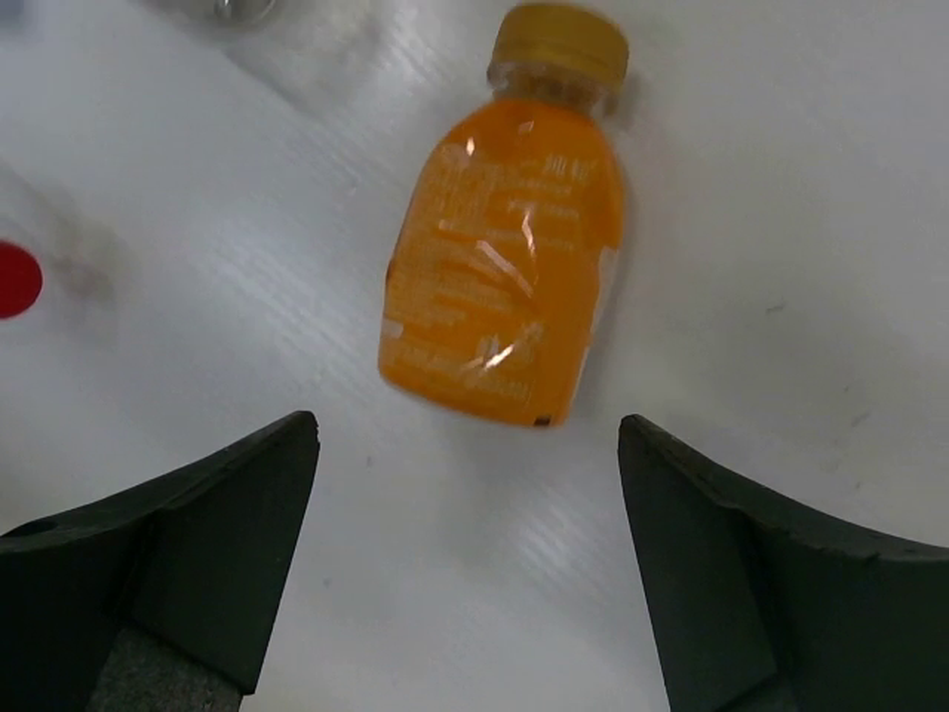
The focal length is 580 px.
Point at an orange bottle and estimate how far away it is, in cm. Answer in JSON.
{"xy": [504, 267], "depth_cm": 15.5}
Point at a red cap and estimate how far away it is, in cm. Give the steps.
Pixel: (12, 279)
Edge pixels: (21, 248), (21, 313)
Size in pixels = 313 − 248 = 65 px
Actual size ≈ 2.6 cm
Depth = focal length × actual size ÷ size in pixels = 580 × 2.6 ÷ 65 = 23.2 cm
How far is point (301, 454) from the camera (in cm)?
13.8
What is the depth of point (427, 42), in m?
0.200
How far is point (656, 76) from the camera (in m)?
0.186
